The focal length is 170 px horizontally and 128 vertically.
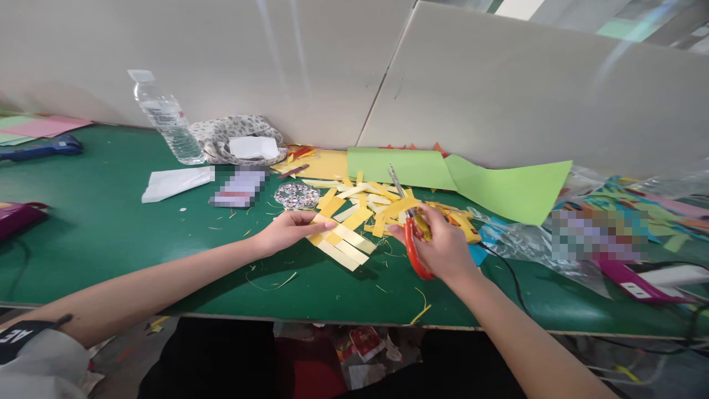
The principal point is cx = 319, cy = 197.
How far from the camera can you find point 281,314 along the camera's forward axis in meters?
0.222

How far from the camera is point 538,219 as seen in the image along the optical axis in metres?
0.404

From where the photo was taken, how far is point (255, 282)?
0.240 meters

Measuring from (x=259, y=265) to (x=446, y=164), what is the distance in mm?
620

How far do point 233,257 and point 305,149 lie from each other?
474 mm

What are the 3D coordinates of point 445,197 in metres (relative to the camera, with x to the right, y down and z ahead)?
(0.338, -0.001, 0.464)

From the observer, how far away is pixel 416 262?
19.7 centimetres

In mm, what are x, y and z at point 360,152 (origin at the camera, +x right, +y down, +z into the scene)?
(137, -200, 575)

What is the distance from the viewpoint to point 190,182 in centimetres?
38.9

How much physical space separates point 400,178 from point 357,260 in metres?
0.361

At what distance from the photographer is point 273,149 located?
0.479m

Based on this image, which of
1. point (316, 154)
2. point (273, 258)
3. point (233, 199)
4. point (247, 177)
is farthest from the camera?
point (316, 154)

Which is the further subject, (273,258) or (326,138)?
(326,138)

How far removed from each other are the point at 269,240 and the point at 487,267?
0.389 meters

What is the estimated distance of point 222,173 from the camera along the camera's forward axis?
0.417m

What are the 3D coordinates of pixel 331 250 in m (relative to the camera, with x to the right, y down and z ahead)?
(0.017, 0.100, 0.251)

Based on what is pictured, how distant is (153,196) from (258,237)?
27.9 centimetres

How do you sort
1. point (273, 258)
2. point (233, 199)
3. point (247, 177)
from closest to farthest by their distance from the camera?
1. point (273, 258)
2. point (233, 199)
3. point (247, 177)

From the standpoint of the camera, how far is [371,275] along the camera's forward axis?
0.884ft

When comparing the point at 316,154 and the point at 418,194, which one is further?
the point at 316,154

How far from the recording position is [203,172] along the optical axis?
421 mm

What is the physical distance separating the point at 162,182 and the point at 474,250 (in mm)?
668
